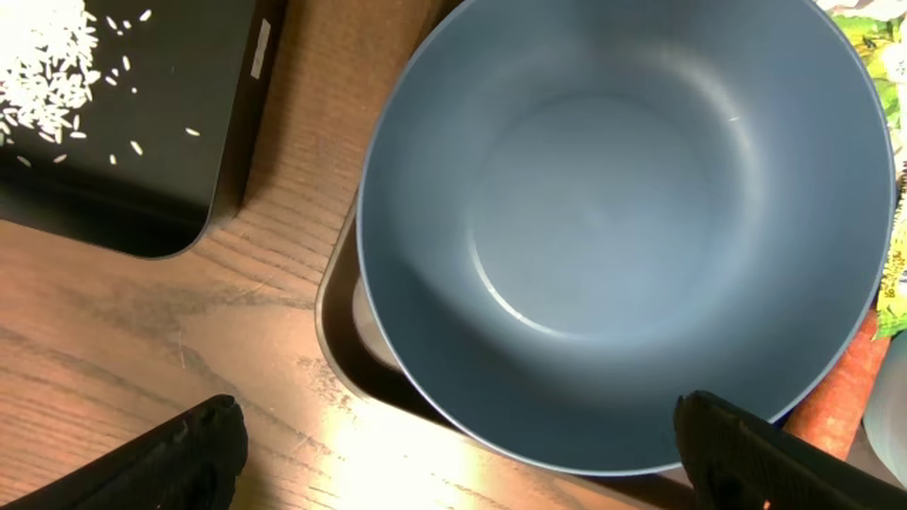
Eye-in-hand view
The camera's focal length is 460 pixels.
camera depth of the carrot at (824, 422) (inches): 8.5
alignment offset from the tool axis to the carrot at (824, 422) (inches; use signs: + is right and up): 6.9, -3.7
